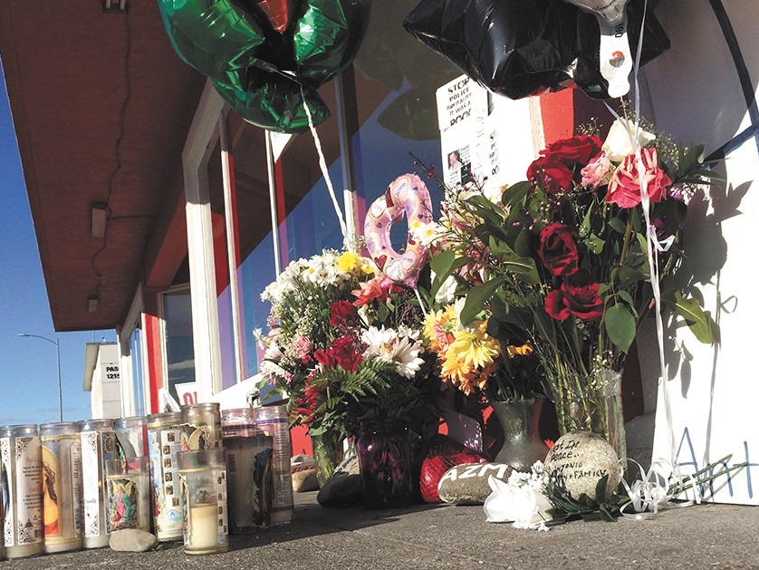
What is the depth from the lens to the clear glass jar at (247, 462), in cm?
192.8
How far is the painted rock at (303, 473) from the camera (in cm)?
342.6
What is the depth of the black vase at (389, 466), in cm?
226.8
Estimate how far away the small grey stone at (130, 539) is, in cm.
174.2
